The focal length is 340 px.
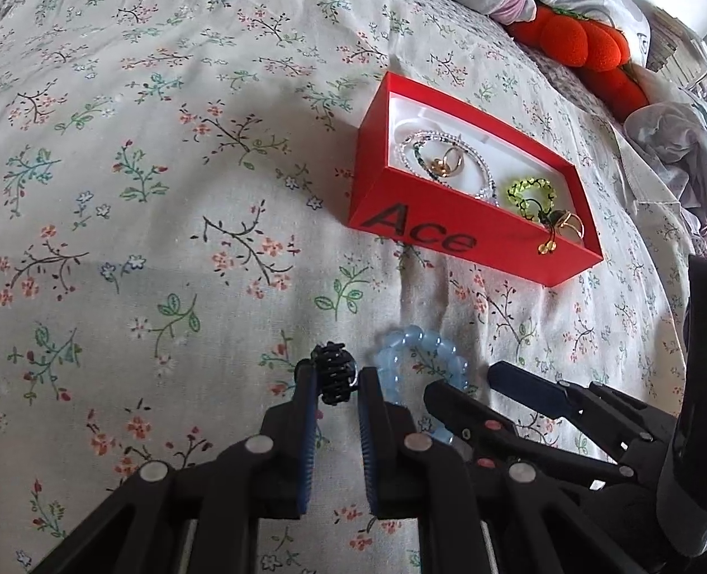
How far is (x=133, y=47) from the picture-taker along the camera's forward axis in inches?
7.98

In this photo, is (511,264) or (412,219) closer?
(412,219)

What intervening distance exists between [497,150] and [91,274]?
272mm

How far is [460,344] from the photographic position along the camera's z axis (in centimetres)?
19.7

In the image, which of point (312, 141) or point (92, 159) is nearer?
point (92, 159)

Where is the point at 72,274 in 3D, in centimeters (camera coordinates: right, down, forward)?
(-13.7, -0.7, 12.7)

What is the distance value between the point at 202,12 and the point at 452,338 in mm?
403

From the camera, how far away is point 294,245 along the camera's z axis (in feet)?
0.610

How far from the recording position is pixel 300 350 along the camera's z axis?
0.535 feet

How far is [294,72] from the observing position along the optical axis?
0.252 meters

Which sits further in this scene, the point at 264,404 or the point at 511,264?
the point at 511,264

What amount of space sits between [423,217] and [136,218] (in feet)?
0.512

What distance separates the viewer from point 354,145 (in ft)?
0.757

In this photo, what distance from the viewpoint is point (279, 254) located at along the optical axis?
0.179 metres

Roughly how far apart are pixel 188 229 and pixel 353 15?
0.324 m

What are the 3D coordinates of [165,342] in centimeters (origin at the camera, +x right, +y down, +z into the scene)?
(-8.5, 2.5, 13.9)

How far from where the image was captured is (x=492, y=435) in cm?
11.5

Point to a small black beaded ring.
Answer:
(332, 374)
